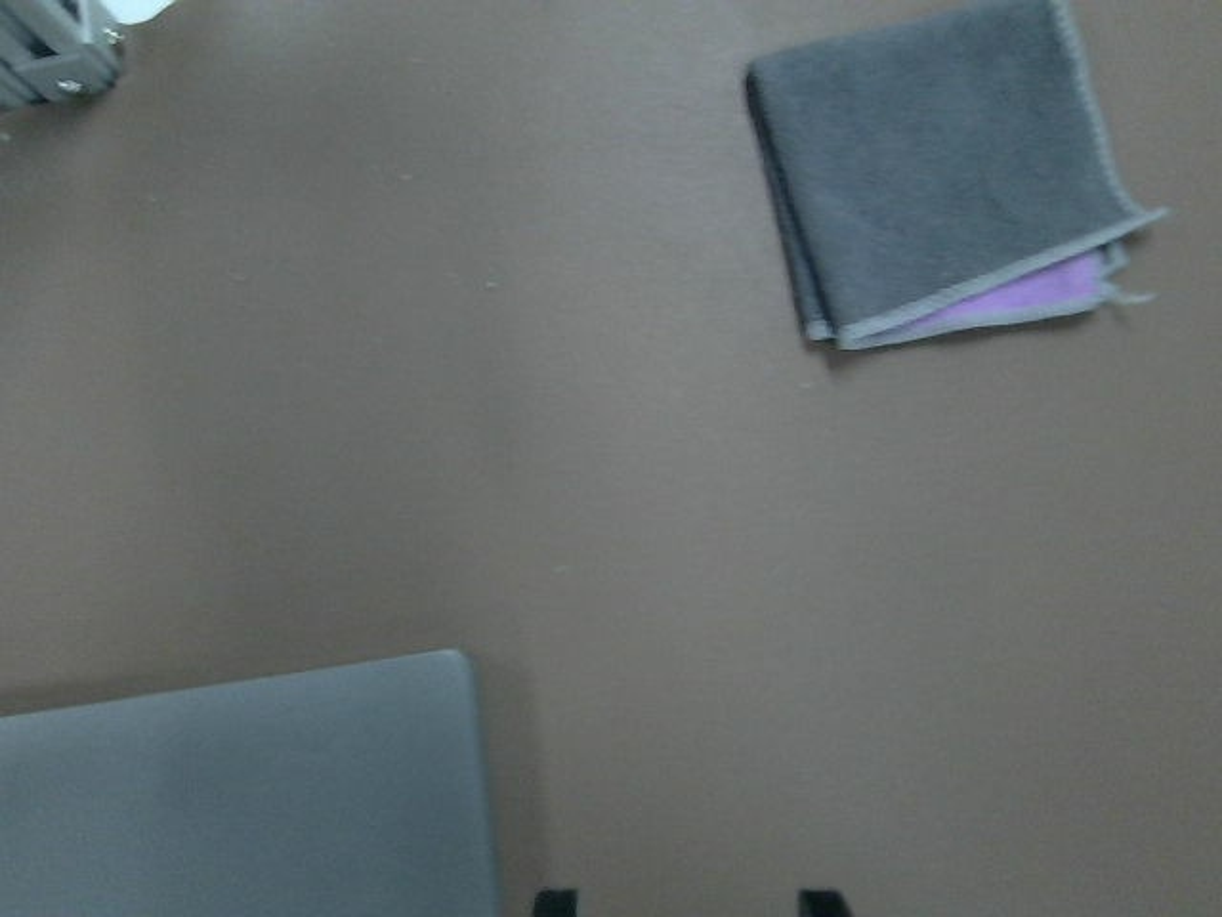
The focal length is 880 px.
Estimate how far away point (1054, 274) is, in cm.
33.7
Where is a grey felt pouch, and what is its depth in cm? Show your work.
Location: (934, 161)
Edges: (775, 219), (1108, 140)
Apparent size = sqrt((1108 - 775)^2 + (219 - 140)^2) = 342 px
True size: about 13.5 cm
Depth = focal length * true size / apparent size = 880 * 13.5 / 342 = 34.7 cm
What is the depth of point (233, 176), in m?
0.360
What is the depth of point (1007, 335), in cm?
34.0
